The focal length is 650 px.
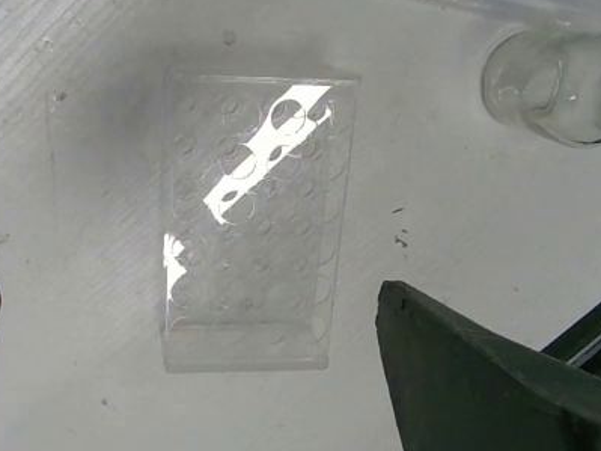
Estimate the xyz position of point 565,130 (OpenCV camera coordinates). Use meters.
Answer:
(0.102, -0.037, 0.272)

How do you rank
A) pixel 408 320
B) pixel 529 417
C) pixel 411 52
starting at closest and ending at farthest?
pixel 529 417 < pixel 408 320 < pixel 411 52

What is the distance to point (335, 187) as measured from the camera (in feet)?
1.036

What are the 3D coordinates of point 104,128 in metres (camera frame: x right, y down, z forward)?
(-0.086, -0.043, 0.278)

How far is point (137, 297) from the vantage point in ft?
1.005

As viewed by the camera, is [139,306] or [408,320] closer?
[408,320]

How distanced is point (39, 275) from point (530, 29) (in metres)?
0.254

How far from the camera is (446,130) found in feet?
1.056

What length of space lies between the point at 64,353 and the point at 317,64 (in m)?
0.182

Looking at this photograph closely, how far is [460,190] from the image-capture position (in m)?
0.334

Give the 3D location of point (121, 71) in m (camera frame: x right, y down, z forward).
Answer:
(-0.078, -0.066, 0.273)

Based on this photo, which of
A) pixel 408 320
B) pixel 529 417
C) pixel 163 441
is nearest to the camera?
pixel 529 417

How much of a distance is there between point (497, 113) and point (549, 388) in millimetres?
251

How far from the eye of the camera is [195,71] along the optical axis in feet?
0.924

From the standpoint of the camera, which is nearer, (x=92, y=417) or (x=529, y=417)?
(x=529, y=417)

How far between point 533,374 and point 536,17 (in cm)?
26.1

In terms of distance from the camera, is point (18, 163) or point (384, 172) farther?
point (384, 172)

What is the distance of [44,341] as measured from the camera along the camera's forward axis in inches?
11.83

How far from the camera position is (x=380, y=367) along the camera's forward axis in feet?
1.160

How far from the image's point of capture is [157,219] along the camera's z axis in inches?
11.69

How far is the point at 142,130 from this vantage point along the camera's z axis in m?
0.283

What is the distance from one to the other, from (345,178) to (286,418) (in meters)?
0.132

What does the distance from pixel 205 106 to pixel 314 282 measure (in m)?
0.103
